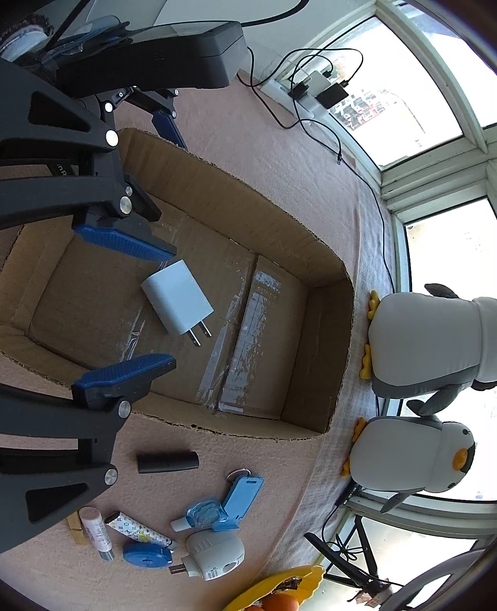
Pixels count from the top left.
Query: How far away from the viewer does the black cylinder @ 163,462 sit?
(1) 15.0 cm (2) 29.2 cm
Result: 1
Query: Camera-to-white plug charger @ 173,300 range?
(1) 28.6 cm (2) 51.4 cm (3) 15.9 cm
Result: 3
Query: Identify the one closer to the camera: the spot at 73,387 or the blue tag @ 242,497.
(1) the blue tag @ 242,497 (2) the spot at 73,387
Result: 2
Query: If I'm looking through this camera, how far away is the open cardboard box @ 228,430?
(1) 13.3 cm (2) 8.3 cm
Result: 1
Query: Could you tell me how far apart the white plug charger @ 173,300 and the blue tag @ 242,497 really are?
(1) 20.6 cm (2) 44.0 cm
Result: 1
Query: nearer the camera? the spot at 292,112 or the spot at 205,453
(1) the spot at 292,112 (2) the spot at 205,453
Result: 2
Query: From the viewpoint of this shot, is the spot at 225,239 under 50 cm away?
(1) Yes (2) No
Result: 1
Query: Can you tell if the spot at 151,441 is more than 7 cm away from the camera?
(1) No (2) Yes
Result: 2
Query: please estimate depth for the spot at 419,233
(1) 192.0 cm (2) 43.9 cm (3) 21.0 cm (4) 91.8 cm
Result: 2
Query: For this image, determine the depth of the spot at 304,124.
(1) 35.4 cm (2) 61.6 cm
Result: 1
